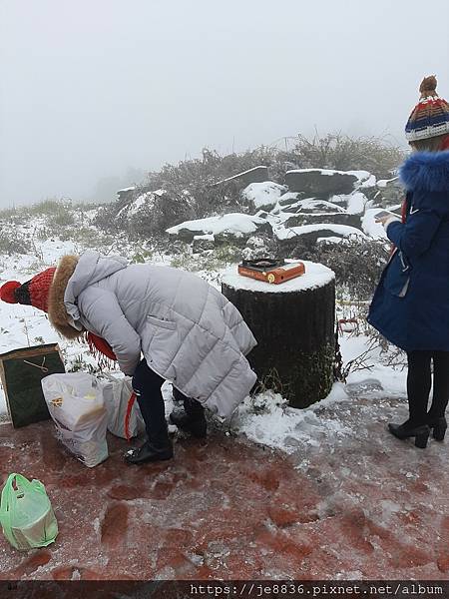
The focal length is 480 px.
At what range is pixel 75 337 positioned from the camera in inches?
99.3

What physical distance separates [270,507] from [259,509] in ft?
0.18

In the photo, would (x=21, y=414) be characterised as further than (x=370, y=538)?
Yes

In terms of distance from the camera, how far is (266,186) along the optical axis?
396 inches

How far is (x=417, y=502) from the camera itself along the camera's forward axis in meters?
2.29

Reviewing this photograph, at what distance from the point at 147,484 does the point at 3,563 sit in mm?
717

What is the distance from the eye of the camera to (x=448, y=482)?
2.41 metres

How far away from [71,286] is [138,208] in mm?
7960

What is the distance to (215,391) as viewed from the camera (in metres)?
2.48

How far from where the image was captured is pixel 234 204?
10102 millimetres

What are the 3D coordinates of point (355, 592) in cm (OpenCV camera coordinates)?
(51, 113, 184)

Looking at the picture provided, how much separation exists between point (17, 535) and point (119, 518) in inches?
17.3

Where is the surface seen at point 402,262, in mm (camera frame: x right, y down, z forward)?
(913, -192, 2447)

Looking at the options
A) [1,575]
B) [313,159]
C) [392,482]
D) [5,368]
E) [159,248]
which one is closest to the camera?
[1,575]

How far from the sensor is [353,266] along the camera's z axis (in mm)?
5754

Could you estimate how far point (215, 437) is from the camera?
2.88 meters

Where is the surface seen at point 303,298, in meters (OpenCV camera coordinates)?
(0.48, -0.01, 2.88)

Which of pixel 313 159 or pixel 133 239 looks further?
pixel 313 159

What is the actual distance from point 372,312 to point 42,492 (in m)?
1.92

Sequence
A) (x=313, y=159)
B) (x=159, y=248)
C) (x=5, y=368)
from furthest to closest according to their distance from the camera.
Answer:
(x=313, y=159) → (x=159, y=248) → (x=5, y=368)

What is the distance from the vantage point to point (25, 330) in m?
4.70

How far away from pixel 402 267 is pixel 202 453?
1505 millimetres
